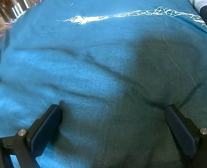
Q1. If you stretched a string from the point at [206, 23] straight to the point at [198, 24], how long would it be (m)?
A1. Approximately 0.029 metres

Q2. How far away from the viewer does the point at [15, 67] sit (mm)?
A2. Approximately 176 millimetres

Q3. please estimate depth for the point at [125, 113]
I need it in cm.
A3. Approximately 9.7 centimetres

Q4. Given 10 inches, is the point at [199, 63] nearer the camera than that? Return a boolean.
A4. True

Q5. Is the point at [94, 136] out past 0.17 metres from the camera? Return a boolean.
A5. False

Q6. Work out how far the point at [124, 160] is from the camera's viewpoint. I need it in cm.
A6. Approximately 7.6 centimetres

